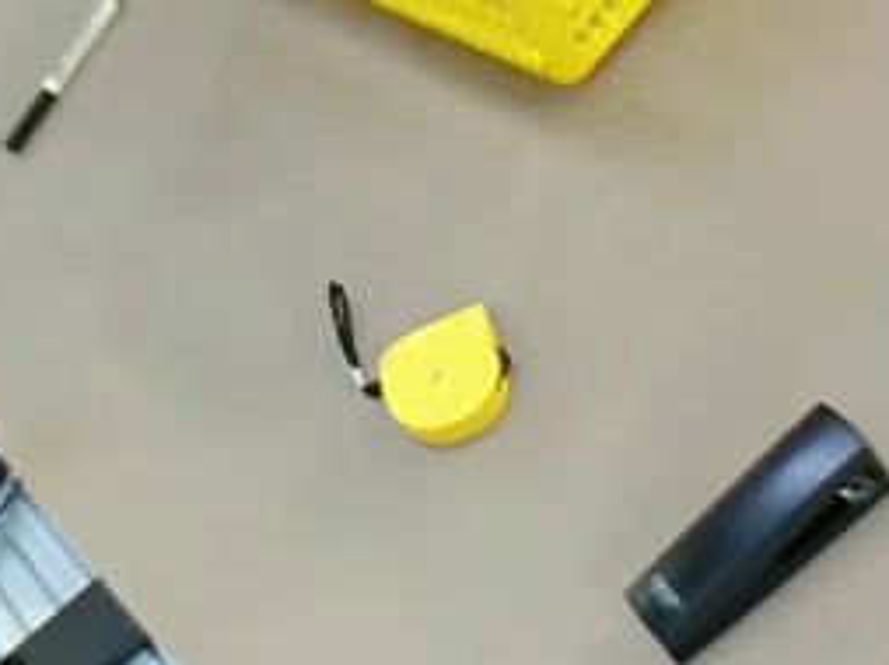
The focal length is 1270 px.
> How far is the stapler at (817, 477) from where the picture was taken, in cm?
Estimated at 46.7 cm.
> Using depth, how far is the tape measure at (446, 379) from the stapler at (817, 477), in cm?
~18.9 cm
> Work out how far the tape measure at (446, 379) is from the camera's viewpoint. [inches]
23.3 in from the camera.
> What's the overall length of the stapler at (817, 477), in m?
It comes to about 0.111 m.
